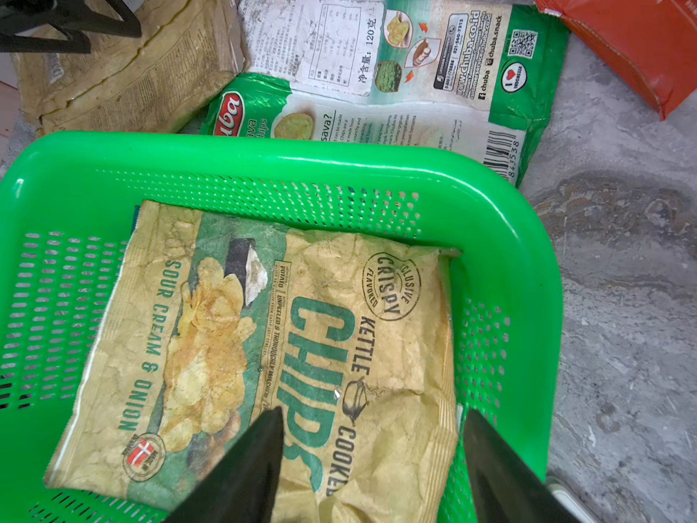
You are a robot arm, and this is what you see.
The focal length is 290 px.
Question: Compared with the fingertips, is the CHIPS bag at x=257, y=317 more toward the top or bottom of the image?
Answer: top

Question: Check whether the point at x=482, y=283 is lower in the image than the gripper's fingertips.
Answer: no

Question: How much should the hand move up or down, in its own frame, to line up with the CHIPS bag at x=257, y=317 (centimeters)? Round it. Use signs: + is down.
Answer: 5

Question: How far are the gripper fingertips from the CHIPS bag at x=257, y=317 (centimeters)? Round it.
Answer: 15

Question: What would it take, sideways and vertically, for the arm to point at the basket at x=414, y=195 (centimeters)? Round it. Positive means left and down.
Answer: [-2, -5]

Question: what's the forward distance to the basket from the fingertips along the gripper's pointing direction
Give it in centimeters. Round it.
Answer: 9

